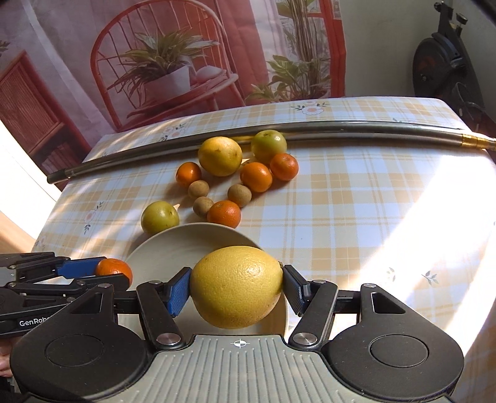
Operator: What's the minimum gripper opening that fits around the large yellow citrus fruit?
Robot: 51 millimetres.
